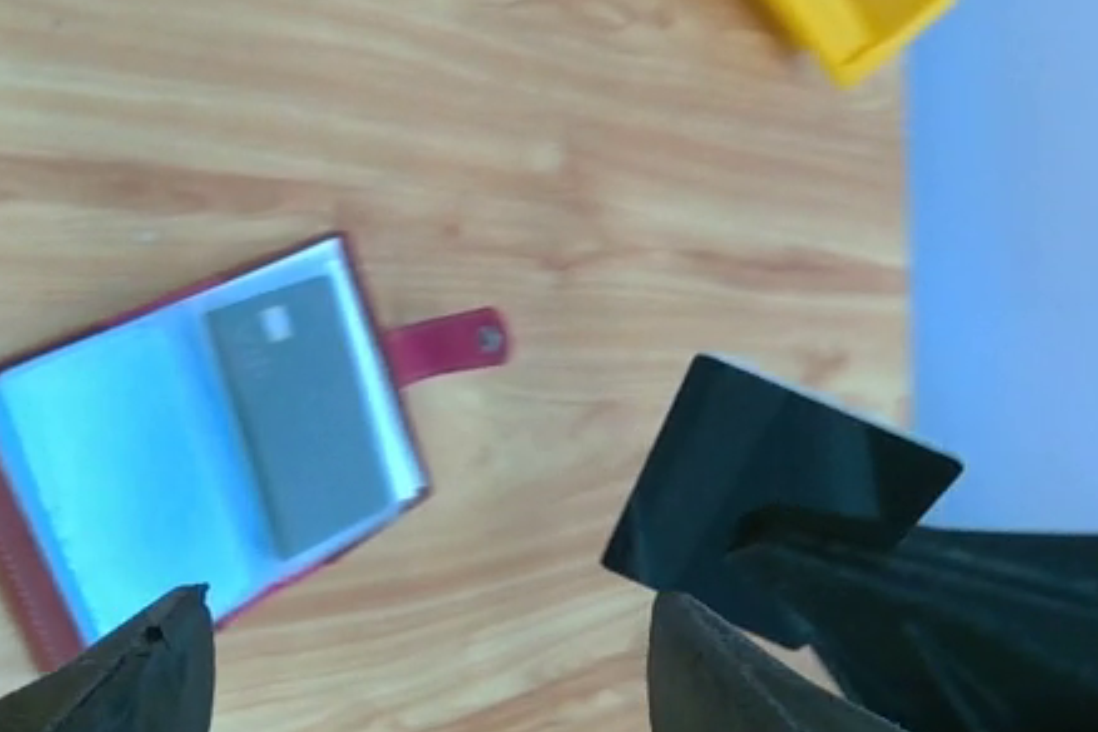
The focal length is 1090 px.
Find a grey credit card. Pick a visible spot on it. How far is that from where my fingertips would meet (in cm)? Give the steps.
Where the fingertips would meet: pixel (427, 609), depth ≈ 14.9 cm
Grey credit card: pixel (282, 339), depth ≈ 35.7 cm
Ahead = object depth - fingertip depth = 35.7 - 14.9 = 20.8 cm
Right of the fingertips ≈ -5.0 cm
Down from the fingertips ≈ -6.4 cm
Straight-line distance = sqrt(ahead^2 + right^2 + down^2) = sqrt(20.8^2 + (-5.0)^2 + (-6.4)^2) = 22.3 cm
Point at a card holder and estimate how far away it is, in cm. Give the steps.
Pixel: (179, 447)
Edges: (181, 288), (295, 580)
Span in the image = sqrt((295 - 181)^2 + (580 - 288)^2) = 313 px
True span ≈ 10.1 cm
Depth = focal length * true span / span in the image = 1090 * 10.1 / 313 = 35.2 cm
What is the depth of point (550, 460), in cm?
46.4
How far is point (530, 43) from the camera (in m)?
0.45
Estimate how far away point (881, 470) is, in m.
0.22
